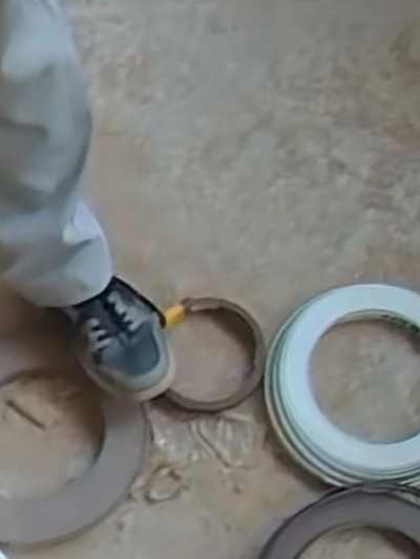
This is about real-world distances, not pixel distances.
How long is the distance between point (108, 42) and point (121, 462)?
0.62 metres

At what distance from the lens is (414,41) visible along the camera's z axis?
4.010 feet

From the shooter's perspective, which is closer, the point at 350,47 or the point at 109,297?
the point at 109,297

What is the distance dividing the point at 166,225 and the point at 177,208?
0.092ft

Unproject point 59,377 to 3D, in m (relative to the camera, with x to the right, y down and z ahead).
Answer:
(-0.182, 0.119, 0.993)

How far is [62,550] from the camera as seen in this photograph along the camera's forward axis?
92.8 cm

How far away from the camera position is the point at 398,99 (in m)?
1.17

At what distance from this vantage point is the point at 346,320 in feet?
3.39

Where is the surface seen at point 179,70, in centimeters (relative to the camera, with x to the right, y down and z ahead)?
(-4.2, -30.1, 124.8)

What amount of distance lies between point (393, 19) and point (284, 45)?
0.17m

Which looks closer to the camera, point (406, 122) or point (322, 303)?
point (322, 303)

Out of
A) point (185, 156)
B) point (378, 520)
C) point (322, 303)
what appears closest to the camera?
point (378, 520)

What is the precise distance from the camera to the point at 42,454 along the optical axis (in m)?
0.97

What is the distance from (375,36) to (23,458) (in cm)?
76.4

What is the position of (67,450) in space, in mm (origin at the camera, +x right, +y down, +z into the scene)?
(-171, 205, 970)

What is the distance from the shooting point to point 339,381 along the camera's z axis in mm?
1011

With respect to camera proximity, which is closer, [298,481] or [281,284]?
[298,481]

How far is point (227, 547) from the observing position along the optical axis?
3.024ft

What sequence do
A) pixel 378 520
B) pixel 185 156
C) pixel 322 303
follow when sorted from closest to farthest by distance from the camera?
pixel 378 520
pixel 322 303
pixel 185 156

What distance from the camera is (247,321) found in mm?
1022

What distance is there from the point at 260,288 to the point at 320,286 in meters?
0.08

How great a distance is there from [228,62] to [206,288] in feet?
1.13

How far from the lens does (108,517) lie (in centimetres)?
93.7
